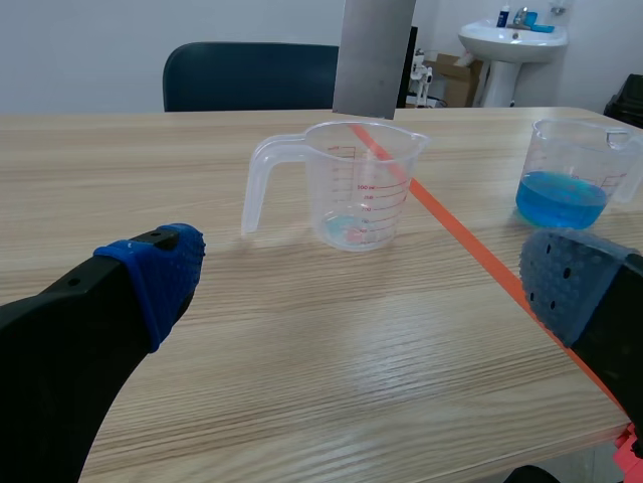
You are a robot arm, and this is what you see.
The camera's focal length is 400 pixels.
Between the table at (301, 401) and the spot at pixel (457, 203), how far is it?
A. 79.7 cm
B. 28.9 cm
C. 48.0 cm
B
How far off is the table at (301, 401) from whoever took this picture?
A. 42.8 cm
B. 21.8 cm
B
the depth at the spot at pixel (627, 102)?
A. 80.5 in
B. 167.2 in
A
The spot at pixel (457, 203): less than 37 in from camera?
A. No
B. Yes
B
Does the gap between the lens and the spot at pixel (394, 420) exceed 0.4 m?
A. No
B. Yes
A
